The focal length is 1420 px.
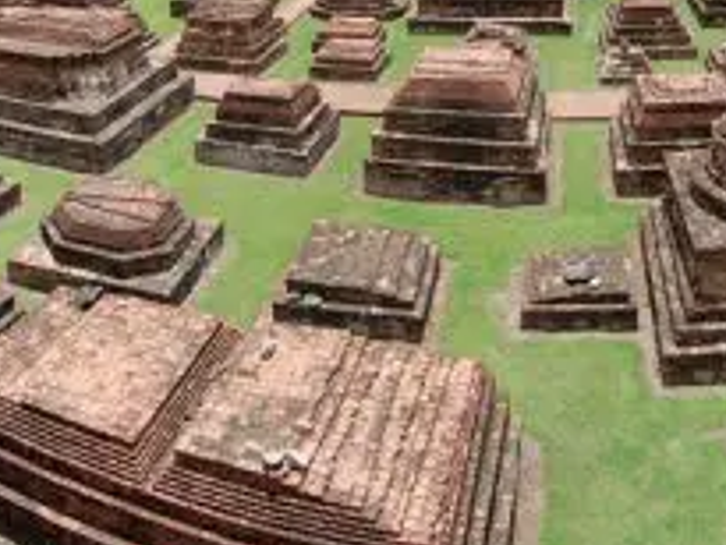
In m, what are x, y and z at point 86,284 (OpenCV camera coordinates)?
(-3.38, 0.13, 17.70)

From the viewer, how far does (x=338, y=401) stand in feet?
41.7

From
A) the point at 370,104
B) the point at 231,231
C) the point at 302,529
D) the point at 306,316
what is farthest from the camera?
the point at 370,104

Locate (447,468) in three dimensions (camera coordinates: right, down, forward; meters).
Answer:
(0.72, 1.63, 12.08)

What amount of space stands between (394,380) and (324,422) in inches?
48.2

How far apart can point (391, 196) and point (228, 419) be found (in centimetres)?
935

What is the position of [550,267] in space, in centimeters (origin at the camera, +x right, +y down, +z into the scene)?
(228, -8, 1722)

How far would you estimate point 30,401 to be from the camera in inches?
502

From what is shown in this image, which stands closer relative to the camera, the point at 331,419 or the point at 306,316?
the point at 331,419

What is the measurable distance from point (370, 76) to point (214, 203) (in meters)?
7.13

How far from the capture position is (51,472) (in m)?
12.4

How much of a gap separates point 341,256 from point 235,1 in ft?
44.6

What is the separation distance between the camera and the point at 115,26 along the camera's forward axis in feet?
79.4

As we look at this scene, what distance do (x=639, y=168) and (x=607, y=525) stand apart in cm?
865

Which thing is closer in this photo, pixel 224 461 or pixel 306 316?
pixel 224 461

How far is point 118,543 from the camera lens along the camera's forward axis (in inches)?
468

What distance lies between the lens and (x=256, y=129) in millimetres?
22688

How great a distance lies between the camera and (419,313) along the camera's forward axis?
1656cm

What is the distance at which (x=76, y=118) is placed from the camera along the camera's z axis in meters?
22.8

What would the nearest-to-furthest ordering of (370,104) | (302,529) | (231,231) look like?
(302,529)
(231,231)
(370,104)

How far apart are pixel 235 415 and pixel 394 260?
537cm

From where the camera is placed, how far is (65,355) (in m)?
13.5

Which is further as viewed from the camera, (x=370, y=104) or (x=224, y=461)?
(x=370, y=104)
